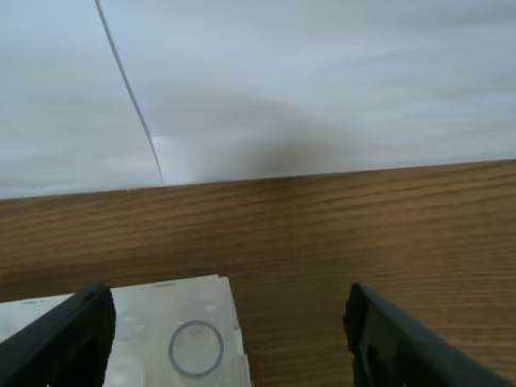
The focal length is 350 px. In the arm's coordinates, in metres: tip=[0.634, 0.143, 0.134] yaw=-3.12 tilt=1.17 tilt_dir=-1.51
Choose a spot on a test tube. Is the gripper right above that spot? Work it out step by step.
Test tube: at (196, 346)
Where the gripper would land: (241, 357)
Error right in the image ≈ -0.019 m
Error up in the image ≈ 0.004 m
Image right, in the arm's axes = (cos(yaw), sin(yaw)) = (cos(-3.12), sin(-3.12)) = (-1.000, -0.022)
Image up, in the arm's axes = (-sin(yaw), cos(yaw)) = (0.022, -1.000)
Move = error right · image right + error up · image up = -0.019 · (-1.000, -0.022) + 0.004 · (0.022, -1.000) = (0.019, -0.004) m
Target = tip + move = (0.634, 0.143) + (0.019, -0.004) = (0.653, 0.139) m
Length of the move = √(0.019² + (-0.004)²) = 0.019 m
Lined up (within 0.02 m)? 0.019 < 0.02, so yes
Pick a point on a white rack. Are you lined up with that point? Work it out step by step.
White rack: at (149, 315)
Where the gripper would land: (241, 357)
Error right in the image ≈ -0.040 m
Error up in the image ≈ 0.017 m
Image right, in the arm's axes = (cos(yaw), sin(yaw)) = (cos(-3.12), sin(-3.12)) = (-1.000, -0.022)
Image up, in the arm's axes = (-sin(yaw), cos(yaw)) = (0.022, -1.000)
Move = error right · image right + error up · image up = -0.040 · (-1.000, -0.022) + 0.017 · (0.022, -1.000) = (0.040, -0.016) m
Target = tip + move = (0.634, 0.143) + (0.040, -0.016) = (0.674, 0.127) m
Length of the move = √(0.040² + (-0.016)²) = 0.043 m
Lined up (within 0.02 m)? 0.043 ≥ 0.02, so no
